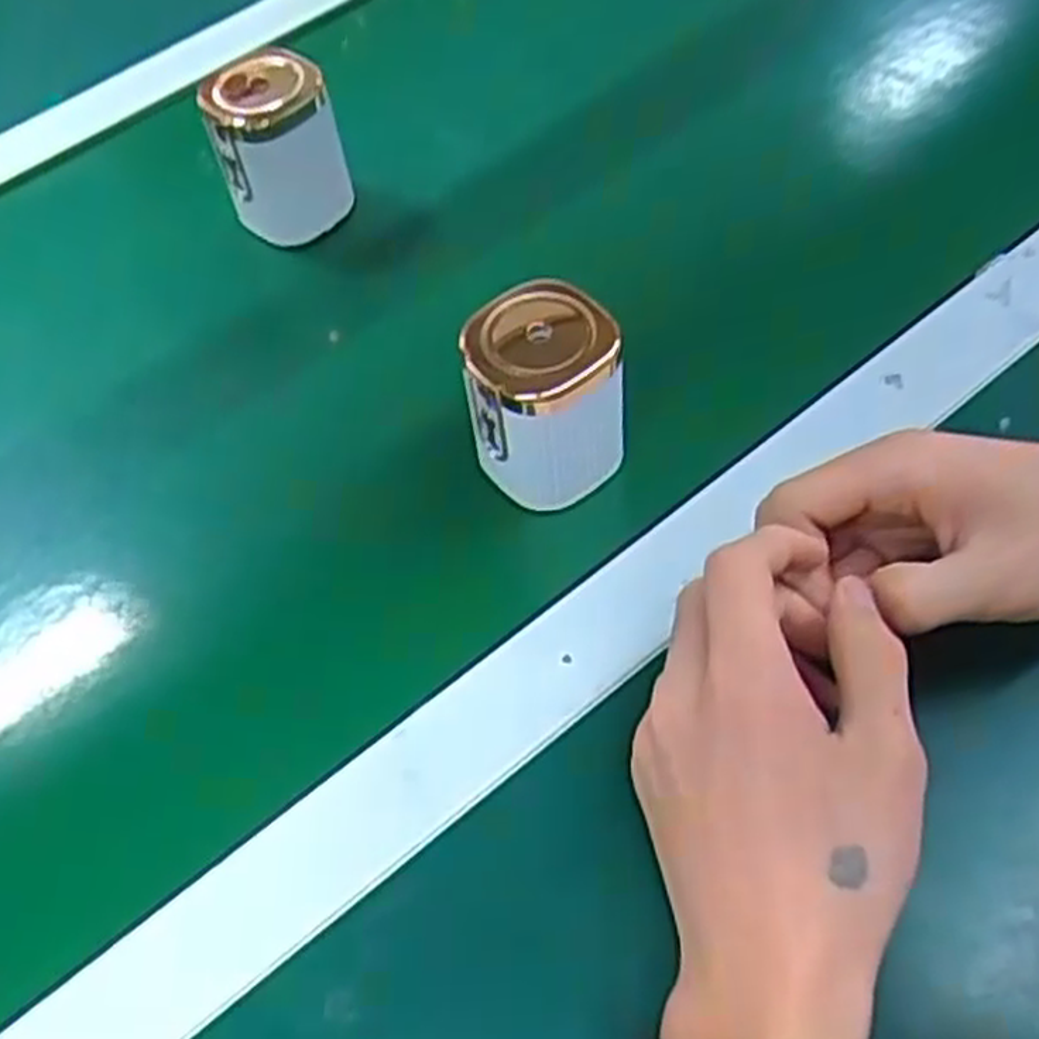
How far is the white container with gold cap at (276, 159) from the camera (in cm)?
55.0
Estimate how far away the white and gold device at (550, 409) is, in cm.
43.3
